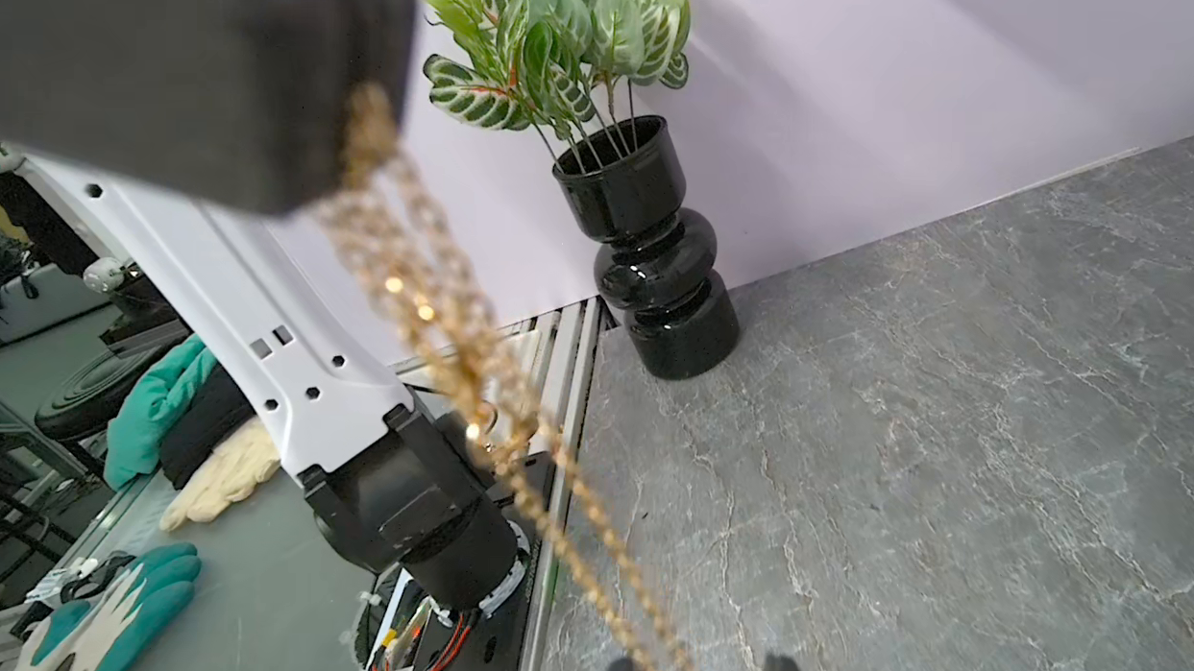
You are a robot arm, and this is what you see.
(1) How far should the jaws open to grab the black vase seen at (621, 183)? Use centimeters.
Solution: The black vase seen at (621, 183): about 9.6 centimeters.
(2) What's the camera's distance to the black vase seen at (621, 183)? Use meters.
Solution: Somewhere near 0.446 meters.
